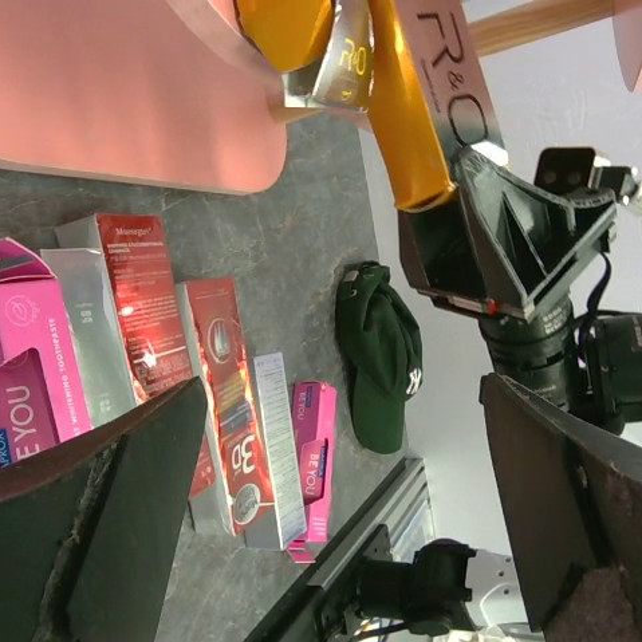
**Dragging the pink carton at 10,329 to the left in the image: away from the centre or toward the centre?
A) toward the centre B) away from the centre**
B) away from the centre

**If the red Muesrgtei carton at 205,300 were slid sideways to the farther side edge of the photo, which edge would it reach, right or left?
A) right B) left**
A) right

